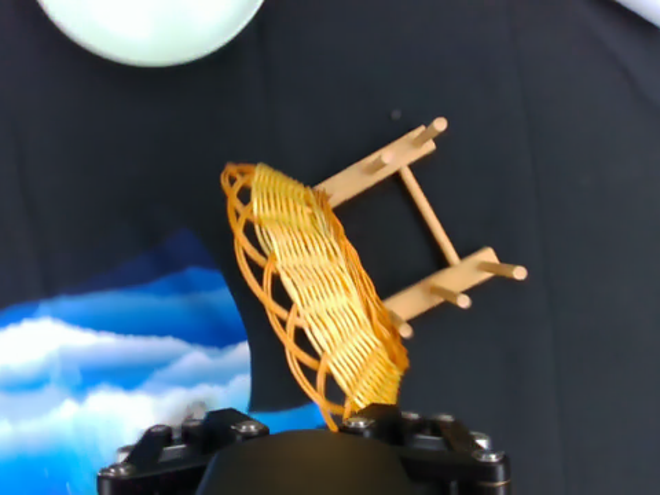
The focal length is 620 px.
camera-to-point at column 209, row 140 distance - 0.516 meters
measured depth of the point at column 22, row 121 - 0.507 meters
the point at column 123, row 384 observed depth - 0.523 meters
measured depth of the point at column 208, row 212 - 0.519 meters
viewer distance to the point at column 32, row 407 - 0.520 meters
